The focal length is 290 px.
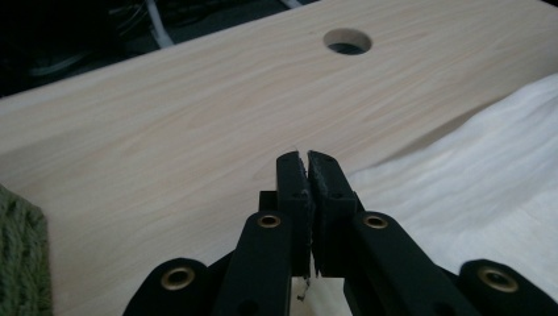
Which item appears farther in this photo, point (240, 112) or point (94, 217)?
point (240, 112)

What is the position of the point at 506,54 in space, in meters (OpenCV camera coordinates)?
(0.222, -0.101, 0.277)

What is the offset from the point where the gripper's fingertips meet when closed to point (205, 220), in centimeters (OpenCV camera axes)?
(-5.6, 3.2, 6.7)

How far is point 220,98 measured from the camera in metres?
0.246

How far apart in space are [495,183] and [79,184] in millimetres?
286

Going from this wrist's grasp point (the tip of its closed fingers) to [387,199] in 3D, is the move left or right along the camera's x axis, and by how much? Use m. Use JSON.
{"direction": "right", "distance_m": 0.061}

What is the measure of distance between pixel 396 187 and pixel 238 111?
0.134 meters

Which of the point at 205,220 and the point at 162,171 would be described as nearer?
the point at 205,220

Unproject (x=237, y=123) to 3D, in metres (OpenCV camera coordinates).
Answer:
(-0.033, -0.028, 0.229)

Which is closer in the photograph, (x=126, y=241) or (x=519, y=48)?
(x=126, y=241)

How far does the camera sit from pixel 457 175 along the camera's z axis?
0.197m

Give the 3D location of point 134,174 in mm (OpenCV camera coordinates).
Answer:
(-102, 11, 201)

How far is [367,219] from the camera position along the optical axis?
75mm

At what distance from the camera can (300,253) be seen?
81mm

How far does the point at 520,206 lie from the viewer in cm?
18.2

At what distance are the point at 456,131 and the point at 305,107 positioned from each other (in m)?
0.118

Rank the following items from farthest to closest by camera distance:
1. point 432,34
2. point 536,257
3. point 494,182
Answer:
point 432,34 > point 494,182 > point 536,257

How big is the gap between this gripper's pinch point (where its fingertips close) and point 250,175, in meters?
0.091

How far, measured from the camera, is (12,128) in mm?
229

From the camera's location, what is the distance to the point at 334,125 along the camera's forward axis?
0.740 feet

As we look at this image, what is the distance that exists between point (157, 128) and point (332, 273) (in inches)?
7.51

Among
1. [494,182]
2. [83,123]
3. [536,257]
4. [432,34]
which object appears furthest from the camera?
[432,34]

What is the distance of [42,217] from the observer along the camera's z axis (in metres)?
0.177

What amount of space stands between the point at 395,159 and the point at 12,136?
295 millimetres

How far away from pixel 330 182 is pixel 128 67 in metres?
0.260

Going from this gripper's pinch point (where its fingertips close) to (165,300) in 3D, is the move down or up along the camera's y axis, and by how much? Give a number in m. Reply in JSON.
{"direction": "down", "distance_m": 0.019}

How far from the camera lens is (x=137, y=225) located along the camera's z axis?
17.9cm
